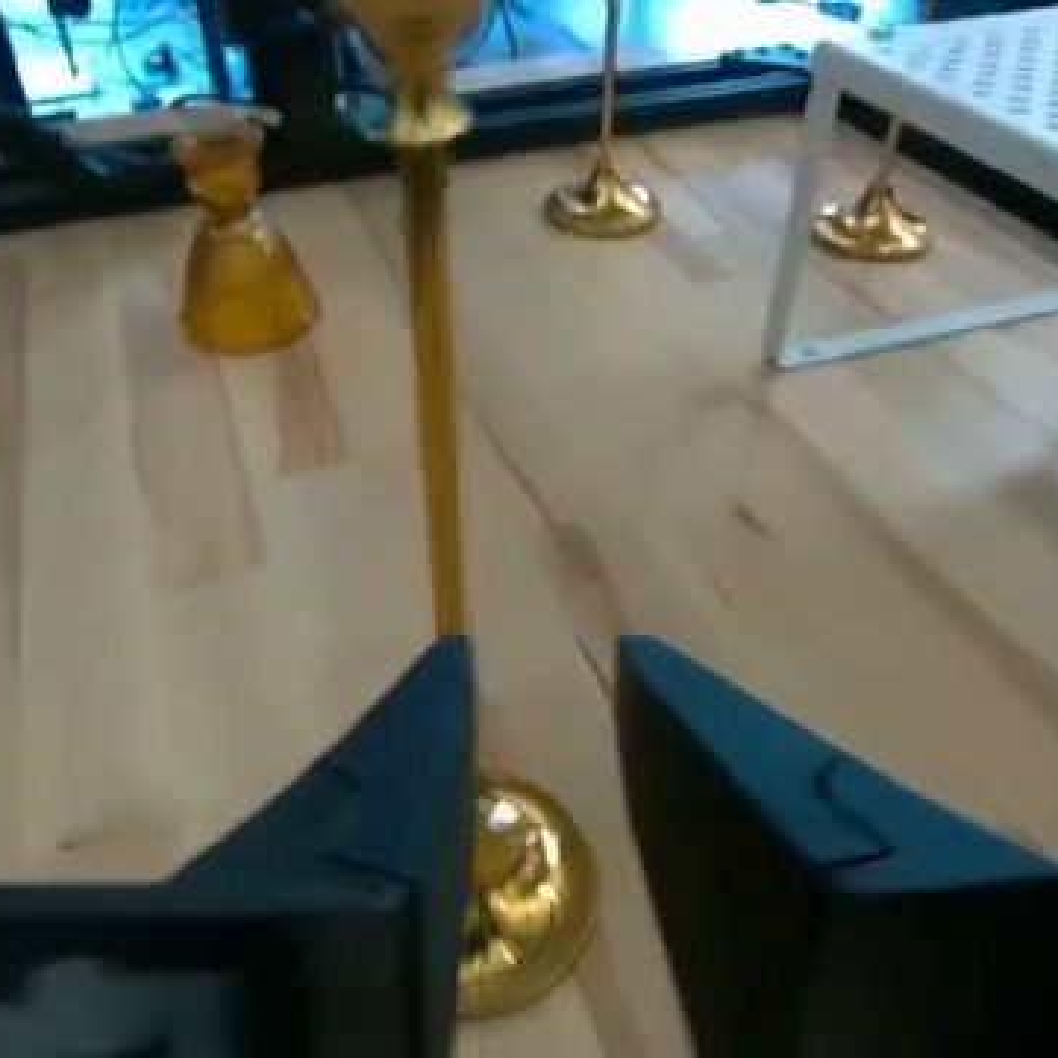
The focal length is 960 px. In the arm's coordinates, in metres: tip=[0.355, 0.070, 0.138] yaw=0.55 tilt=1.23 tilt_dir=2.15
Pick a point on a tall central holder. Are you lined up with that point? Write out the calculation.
Tall central holder: pixel (533, 868)
Going straight down, the gripper lands: below the image
Offset right in the image ≈ -0.008 m
Offset up in the image ≈ 0.063 m
Image right, in the arm's axes = (cos(yaw), sin(yaw)) = (cos(0.55), sin(0.55)) = (0.853, 0.523)
Image up, in the arm's axes = (-sin(yaw), cos(yaw)) = (-0.523, 0.853)
Move = offset right × image right + offset up × image up = -0.008 × (0.853, 0.523) + 0.063 × (-0.523, 0.853) = (-0.040, 0.050) m
New position = tip + move = (0.355, 0.070) + (-0.040, 0.050) = (0.315, 0.120) m
Distance to move = √((-0.040)² + 0.050²) = 0.064 m
Lined up (within 0.02 m)? 0.064 ≥ 0.02, so no
